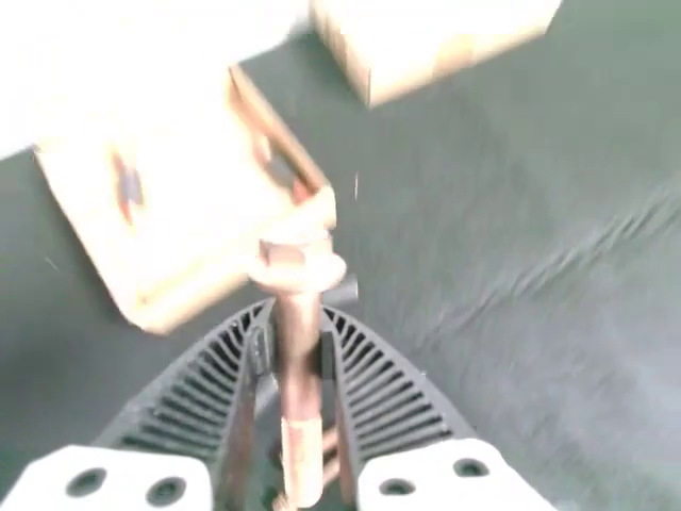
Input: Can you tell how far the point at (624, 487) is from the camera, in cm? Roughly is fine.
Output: around 31 centimeters
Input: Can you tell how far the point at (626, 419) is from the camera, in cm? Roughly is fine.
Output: around 33 centimeters
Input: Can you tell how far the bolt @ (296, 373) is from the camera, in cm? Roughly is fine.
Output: around 13 centimeters
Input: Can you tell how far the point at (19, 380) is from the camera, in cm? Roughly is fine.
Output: around 35 centimeters
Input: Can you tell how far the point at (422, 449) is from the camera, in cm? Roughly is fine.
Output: around 8 centimeters
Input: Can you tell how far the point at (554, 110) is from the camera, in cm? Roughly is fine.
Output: around 42 centimeters
